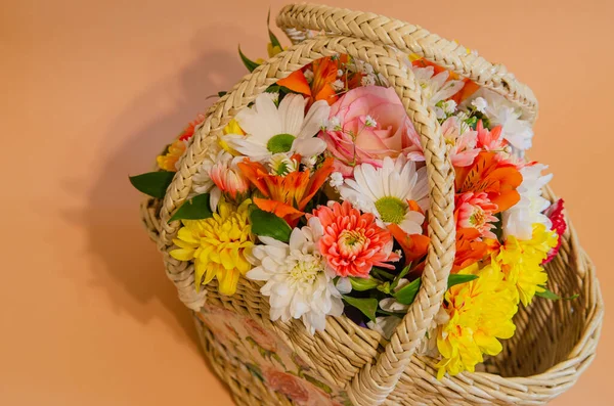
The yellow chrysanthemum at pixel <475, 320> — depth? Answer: 0.464 metres, roughly.
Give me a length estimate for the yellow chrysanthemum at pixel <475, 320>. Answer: I'd say 0.070 metres.
